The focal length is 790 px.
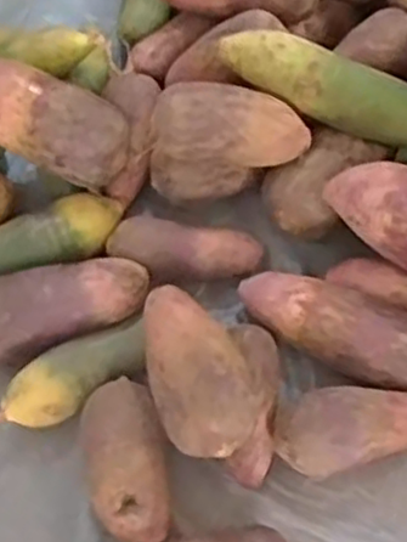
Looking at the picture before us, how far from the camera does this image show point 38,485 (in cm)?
68.7

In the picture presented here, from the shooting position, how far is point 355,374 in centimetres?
70.3

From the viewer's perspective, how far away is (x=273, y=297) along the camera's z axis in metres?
0.712

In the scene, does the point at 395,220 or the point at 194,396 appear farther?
the point at 395,220

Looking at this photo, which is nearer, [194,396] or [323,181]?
[194,396]

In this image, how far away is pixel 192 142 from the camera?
70.1cm

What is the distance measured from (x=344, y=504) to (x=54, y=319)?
0.986 ft

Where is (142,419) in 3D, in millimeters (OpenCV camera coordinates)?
(-50, 123, 642)

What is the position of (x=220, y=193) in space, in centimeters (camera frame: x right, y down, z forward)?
(1.7, -7.5, 77.9)

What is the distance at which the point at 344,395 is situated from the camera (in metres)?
0.664

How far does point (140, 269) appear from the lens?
709 millimetres

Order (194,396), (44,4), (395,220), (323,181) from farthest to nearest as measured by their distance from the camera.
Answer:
(44,4) → (323,181) → (395,220) → (194,396)

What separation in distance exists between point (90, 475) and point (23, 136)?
0.299m

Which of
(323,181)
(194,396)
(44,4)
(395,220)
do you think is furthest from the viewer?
(44,4)

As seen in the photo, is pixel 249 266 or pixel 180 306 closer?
pixel 180 306

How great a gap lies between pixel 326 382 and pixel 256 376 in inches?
3.78

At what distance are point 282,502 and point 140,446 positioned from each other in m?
0.144

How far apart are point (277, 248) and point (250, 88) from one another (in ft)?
0.528

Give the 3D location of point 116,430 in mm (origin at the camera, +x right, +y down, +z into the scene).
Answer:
(-71, 130, 635)

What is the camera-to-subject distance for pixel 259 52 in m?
0.712

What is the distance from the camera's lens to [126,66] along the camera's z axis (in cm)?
82.4

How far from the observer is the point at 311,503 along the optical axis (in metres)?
0.681

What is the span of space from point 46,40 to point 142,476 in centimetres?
43.2
